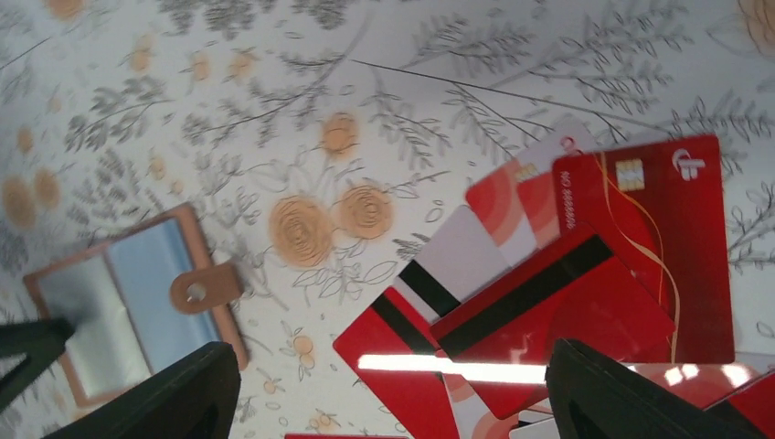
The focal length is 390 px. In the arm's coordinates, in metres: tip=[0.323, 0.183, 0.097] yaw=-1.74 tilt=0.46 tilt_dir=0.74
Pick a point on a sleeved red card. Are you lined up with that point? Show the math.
Sleeved red card: pixel (571, 294)
Spot straight below the gripper: (471, 267)
Error right in the image ≈ 0.041 m
Error up in the image ≈ -0.007 m
Image right, in the arm's axes = (cos(yaw), sin(yaw)) = (cos(-1.74), sin(-1.74)) = (-0.168, -0.986)
Image up, in the arm's axes = (-sin(yaw), cos(yaw)) = (0.986, -0.168)
Move = error right * image right + error up * image up = 0.041 * (-0.168, -0.986) + (-0.007) * (0.986, -0.168) = (-0.014, -0.039) m
New position = tip + move = (0.323, 0.183) + (-0.014, -0.039) = (0.309, 0.144) m
Length of the move = sqrt((-0.014)^2 + (-0.039)^2) = 0.041 m
Lined up (within 0.02 m)? 0.041 >= 0.02, so no
